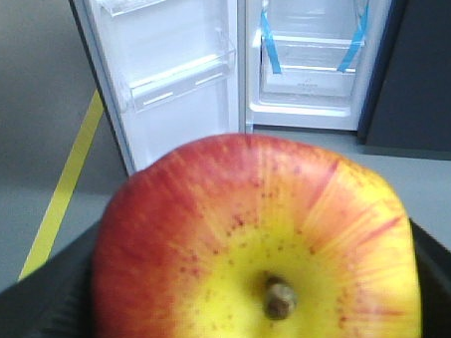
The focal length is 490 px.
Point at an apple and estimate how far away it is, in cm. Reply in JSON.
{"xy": [257, 263], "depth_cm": 9.0}
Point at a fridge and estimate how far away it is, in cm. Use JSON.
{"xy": [310, 4], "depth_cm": 160.1}
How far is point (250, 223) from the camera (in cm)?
9.0
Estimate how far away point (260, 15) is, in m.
1.364
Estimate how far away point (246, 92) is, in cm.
141.0
